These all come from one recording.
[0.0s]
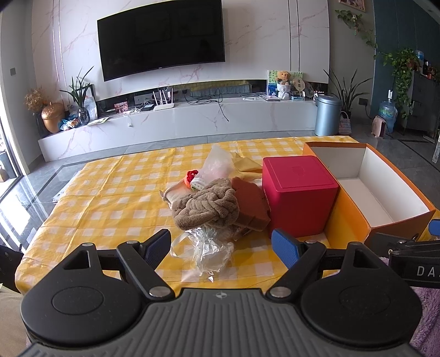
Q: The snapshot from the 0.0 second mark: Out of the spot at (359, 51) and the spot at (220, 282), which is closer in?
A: The spot at (220, 282).
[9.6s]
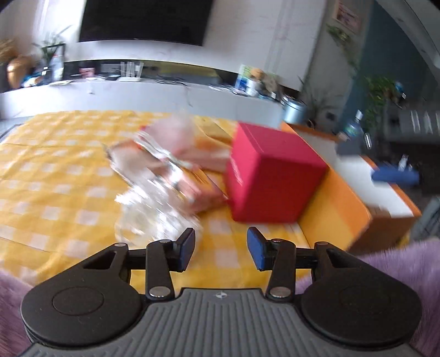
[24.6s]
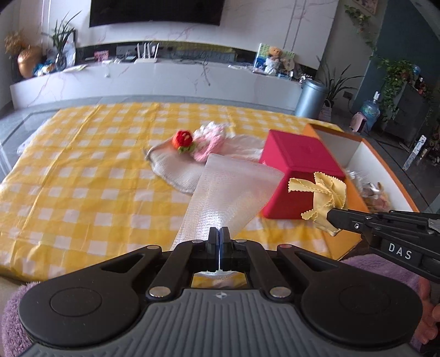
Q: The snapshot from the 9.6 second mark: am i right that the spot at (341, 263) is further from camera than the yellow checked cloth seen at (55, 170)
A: Nope.
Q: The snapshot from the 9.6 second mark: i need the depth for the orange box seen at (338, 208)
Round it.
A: 0.24 metres.
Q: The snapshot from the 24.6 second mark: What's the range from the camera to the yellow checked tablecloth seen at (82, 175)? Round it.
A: 0.34 metres.
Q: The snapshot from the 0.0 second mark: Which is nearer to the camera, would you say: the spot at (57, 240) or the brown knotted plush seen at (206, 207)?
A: The brown knotted plush seen at (206, 207).
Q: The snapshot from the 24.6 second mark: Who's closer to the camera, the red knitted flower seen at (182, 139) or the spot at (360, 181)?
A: The spot at (360, 181).
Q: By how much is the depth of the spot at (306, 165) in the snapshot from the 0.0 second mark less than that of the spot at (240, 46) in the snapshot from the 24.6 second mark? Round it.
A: 1.26 metres.
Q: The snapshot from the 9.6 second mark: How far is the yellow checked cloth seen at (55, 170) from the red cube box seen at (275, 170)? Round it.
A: 0.37 metres.
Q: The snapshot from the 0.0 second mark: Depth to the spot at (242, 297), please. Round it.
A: 0.06 metres.
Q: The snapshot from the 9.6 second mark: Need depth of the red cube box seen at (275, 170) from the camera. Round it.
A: 0.25 metres.
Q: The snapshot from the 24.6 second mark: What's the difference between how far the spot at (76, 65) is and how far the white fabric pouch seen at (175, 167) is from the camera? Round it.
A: 0.98 metres.
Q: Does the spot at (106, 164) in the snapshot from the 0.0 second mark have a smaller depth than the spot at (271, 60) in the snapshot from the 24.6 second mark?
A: Yep.
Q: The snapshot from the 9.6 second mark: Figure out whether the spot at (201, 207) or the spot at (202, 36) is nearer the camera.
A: The spot at (201, 207).
